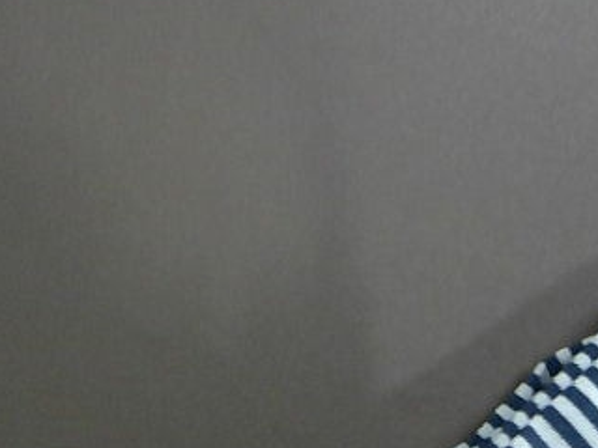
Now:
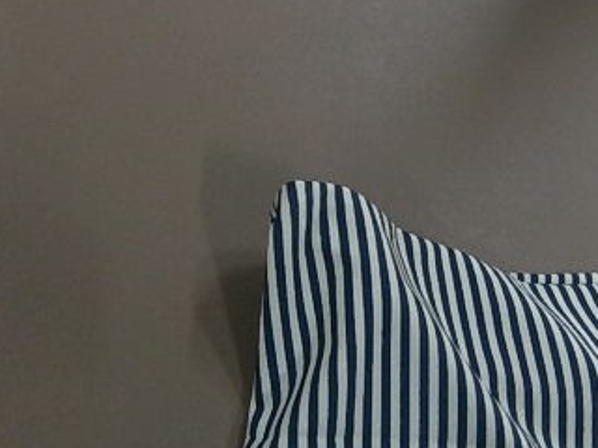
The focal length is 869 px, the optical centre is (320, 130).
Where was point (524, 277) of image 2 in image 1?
out of view
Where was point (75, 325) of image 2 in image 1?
out of view
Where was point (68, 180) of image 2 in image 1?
out of view
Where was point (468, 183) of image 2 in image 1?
out of view
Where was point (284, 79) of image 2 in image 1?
out of view
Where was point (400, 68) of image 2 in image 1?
out of view
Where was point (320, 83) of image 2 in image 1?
out of view
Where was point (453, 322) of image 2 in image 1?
out of view
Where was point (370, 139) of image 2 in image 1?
out of view
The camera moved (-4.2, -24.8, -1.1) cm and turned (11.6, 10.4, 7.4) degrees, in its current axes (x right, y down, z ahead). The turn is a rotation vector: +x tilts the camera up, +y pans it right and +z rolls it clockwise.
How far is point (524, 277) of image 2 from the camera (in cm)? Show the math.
In image 1: out of view, so can't triangulate
Depth by eye: about 34.8 cm
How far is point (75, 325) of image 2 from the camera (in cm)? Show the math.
In image 1: out of view, so can't triangulate
Depth by eye: about 28.8 cm
